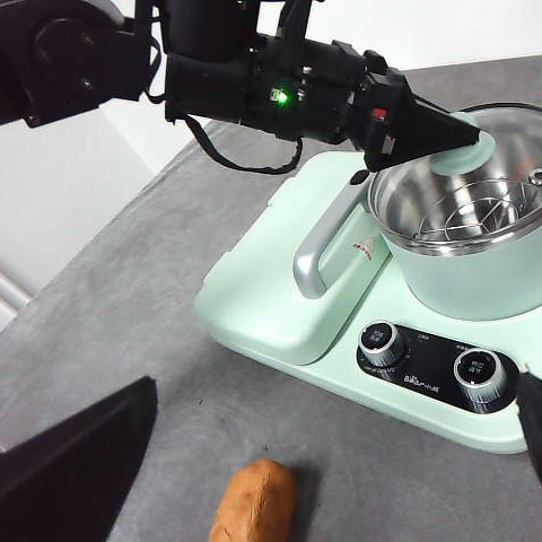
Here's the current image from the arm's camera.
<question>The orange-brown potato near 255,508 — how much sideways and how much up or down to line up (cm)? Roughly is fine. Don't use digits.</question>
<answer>six centimetres left and twenty-three centimetres down</answer>
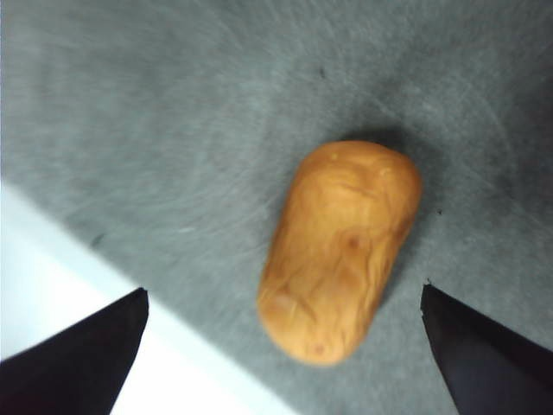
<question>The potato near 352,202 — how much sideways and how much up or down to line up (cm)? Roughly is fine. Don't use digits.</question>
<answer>two centimetres right and three centimetres up</answer>
